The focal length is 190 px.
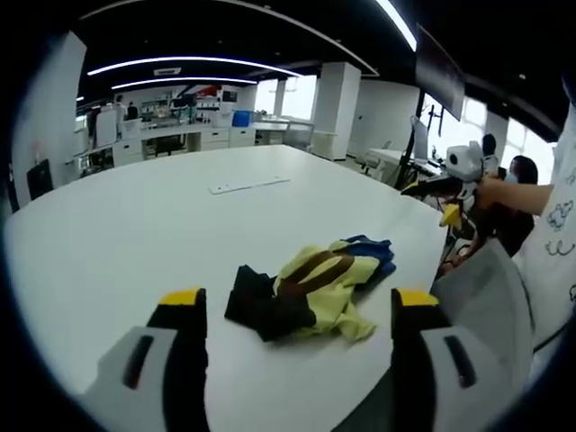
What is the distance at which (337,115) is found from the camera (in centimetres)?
402.5

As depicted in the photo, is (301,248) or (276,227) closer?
(301,248)

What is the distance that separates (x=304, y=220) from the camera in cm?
47.5

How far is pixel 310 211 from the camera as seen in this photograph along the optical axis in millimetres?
519

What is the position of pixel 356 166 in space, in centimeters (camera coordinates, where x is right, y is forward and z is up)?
(150.6, 448.6, 111.3)

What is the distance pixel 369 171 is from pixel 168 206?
3298 millimetres

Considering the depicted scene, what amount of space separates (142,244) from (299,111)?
20.282ft

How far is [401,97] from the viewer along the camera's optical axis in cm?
375.8

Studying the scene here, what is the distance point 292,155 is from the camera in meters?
1.10

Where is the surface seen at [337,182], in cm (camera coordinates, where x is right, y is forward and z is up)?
(17.2, 76.8, 11.8)

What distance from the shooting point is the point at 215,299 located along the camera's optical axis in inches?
9.49

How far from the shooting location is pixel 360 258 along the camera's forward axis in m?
0.28

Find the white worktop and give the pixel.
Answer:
(117,234)

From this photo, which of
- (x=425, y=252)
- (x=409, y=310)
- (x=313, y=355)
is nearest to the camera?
(x=409, y=310)

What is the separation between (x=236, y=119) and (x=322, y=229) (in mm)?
2624

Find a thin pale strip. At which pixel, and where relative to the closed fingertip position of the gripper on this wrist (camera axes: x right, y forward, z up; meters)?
(249, 184), offset (-0.154, 0.494, 0.136)

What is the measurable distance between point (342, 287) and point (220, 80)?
7777 millimetres

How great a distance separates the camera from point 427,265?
14.19 inches

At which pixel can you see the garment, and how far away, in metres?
(310, 290), 0.237 metres

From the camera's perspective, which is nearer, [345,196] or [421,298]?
[421,298]
